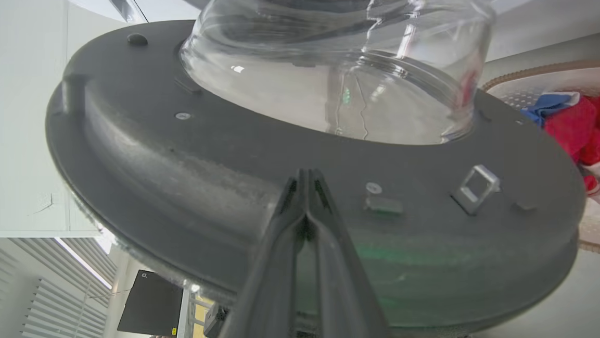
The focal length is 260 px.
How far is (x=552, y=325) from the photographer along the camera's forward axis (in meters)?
0.458

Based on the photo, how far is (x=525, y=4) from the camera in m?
0.303

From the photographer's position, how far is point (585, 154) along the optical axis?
0.371m

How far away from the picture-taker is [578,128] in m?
0.382

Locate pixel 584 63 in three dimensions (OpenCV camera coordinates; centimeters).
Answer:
(37.4, -13.8, 31.4)

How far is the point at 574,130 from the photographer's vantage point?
0.383 m

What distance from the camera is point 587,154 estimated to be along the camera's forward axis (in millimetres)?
369

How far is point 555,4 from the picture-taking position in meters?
0.297

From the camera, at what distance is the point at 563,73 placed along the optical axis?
34.1cm

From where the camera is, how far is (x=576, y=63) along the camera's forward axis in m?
0.321

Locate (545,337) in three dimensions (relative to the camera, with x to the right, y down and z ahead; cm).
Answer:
(46.7, 32.2, 46.8)
